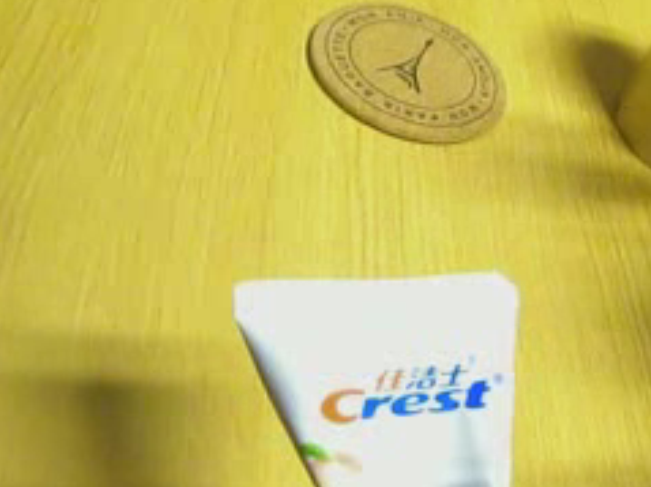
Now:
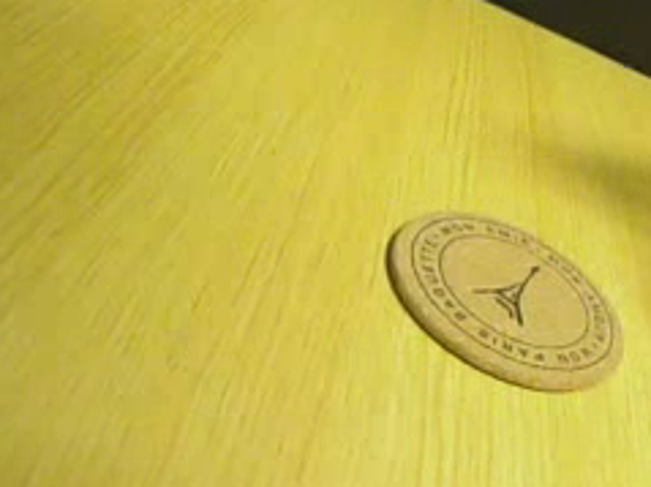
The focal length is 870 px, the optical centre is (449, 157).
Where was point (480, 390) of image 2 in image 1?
[391, 151]
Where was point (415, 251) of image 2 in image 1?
[328, 44]
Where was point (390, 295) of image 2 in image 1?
[313, 84]
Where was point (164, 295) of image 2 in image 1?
[149, 119]
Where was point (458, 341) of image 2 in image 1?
[370, 114]
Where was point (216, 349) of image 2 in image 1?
[193, 151]
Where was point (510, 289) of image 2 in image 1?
[408, 63]
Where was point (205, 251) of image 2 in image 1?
[171, 79]
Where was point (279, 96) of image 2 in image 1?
out of view
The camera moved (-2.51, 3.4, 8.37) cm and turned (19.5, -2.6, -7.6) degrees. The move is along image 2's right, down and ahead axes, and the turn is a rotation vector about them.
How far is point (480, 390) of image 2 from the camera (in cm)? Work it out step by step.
Same point in image 1: (391, 151)
Lens distortion: too large to triangulate
Estimated depth ≈ 25.1 cm
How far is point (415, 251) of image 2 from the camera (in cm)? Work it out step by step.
Same point in image 1: (328, 44)
Lens distortion: too large to triangulate
Estimated depth ≈ 29.6 cm
